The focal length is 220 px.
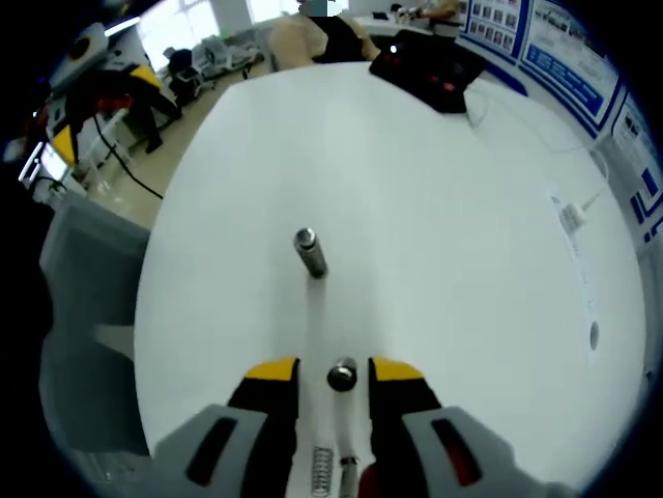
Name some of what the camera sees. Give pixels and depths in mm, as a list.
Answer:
- metal pin (341, 378): 95 mm

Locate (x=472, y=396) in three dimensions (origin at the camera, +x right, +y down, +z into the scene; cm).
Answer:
(11.4, 11.5, 12.5)

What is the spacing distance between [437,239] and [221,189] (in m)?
0.245

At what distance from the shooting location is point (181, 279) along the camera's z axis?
0.186m

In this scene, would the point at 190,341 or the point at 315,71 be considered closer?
the point at 190,341

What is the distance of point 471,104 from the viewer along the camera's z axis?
290mm

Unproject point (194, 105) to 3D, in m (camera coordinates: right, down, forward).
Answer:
(-2.134, -2.306, 2.169)

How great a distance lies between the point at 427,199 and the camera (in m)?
0.200

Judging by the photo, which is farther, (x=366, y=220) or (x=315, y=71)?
(x=315, y=71)

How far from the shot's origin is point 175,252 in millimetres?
200

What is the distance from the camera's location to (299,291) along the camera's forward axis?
6.85 inches

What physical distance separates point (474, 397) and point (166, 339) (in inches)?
11.54

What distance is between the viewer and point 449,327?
152mm

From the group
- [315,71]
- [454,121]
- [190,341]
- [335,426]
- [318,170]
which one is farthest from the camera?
[315,71]

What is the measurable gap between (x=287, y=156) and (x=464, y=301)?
24.6 cm

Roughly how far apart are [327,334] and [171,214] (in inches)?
9.84

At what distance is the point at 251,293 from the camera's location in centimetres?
17.6

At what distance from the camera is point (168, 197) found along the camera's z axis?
0.240 meters
